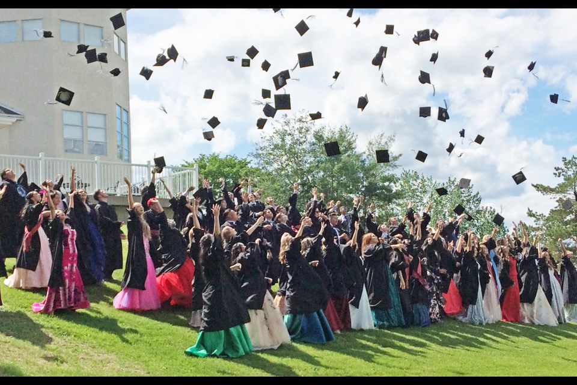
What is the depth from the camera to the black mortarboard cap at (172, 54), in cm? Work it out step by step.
Opposite edges: (168, 48), (176, 60)
Real size parallel to the image plane ≈ 30.4 cm
Apparent size = √((176 − 168)² + (60 − 48)²) = 14 px
Focal length ≈ 710 px
Depth = focal length × real size ÷ apparent size = 710 × 30.4 ÷ 14 = 1541.7 cm
